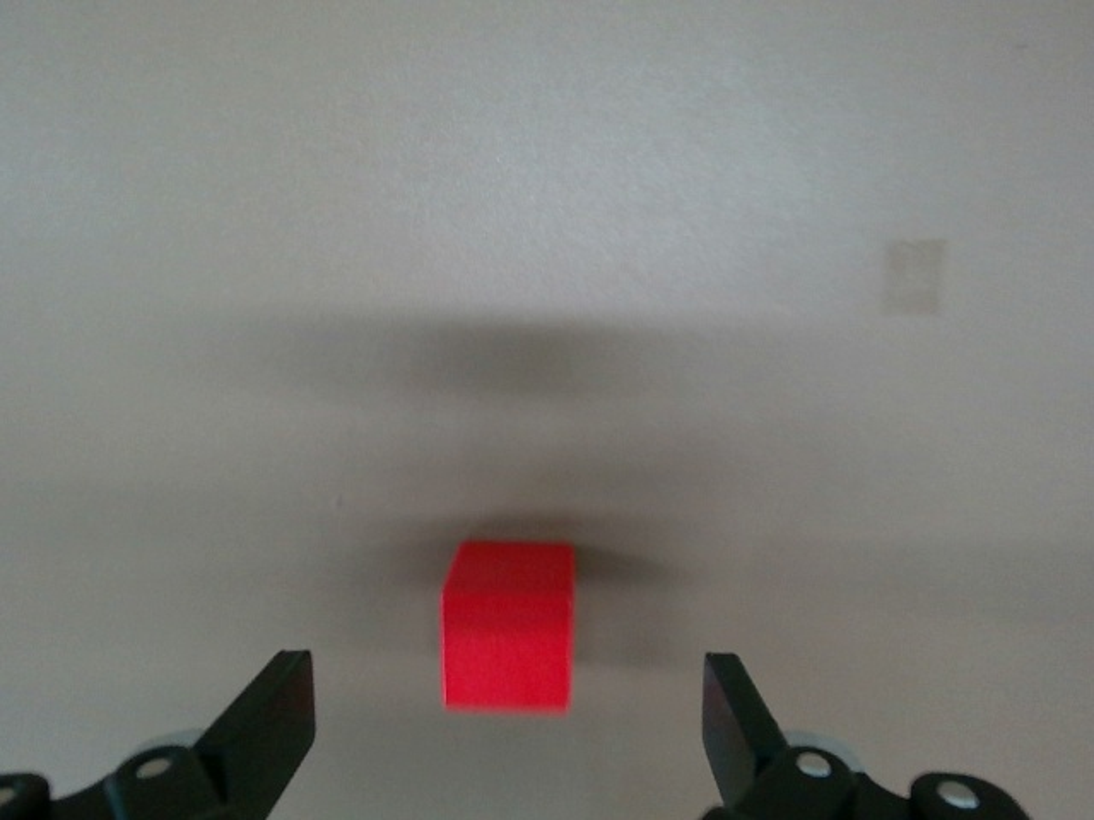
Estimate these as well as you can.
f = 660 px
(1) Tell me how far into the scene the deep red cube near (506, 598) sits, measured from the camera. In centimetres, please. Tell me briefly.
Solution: About 24.4 cm from the camera.
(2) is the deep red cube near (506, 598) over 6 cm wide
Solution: no
